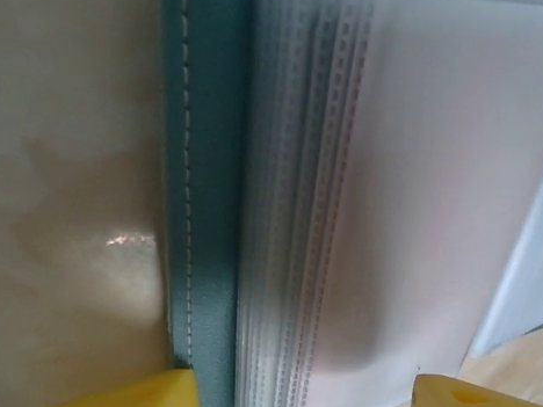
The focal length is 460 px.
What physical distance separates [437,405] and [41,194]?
0.072 m

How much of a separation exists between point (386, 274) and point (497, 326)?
0.209 feet

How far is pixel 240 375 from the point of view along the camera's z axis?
3.65 inches

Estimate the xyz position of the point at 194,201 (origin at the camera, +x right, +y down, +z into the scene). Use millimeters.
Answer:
(-12, 0, 73)

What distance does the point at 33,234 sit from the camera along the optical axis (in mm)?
71

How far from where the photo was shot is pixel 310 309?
80mm

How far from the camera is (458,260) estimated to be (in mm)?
93

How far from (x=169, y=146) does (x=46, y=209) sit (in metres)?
0.021

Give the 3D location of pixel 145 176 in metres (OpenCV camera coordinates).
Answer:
(-0.020, -0.004, 0.074)

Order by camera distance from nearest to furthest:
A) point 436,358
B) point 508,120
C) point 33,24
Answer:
point 33,24, point 508,120, point 436,358

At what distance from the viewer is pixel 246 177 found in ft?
0.241

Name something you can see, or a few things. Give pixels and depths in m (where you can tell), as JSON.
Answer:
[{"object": "marbled table", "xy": [44, 177], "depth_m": 0.068}, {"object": "clear sleeves", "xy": [437, 177]}]

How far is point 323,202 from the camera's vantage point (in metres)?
0.070

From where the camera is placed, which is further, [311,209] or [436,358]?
[436,358]

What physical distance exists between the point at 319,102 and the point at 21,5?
0.038 metres

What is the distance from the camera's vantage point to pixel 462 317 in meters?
0.106

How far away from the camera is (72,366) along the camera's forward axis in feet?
0.278

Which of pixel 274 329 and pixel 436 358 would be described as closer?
pixel 274 329
